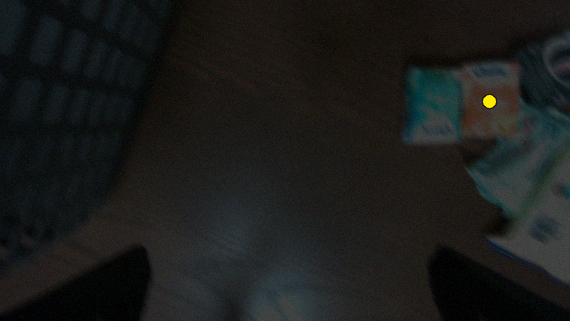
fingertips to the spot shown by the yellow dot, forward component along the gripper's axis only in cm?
Around 20 cm
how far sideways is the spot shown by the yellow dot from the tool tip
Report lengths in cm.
Right 20 cm
